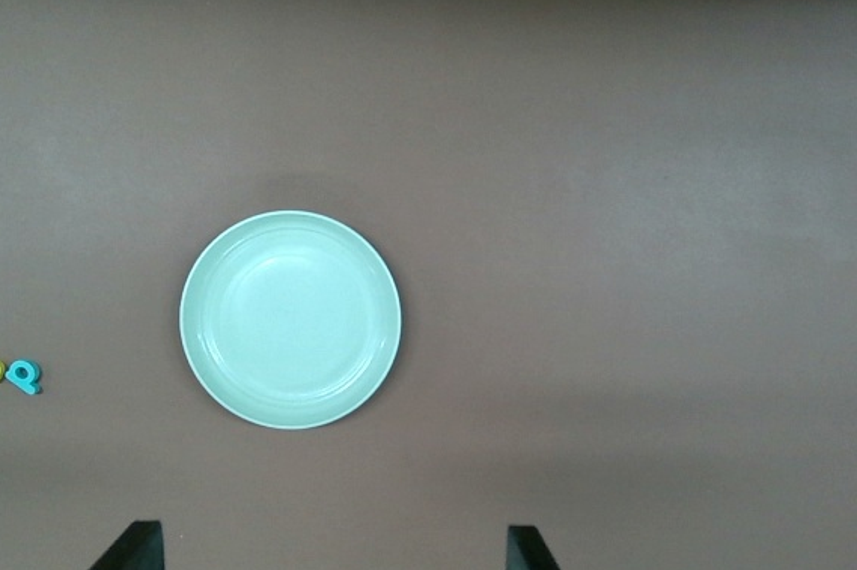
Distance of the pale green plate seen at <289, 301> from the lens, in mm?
543 mm

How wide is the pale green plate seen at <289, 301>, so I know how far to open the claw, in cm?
20 cm

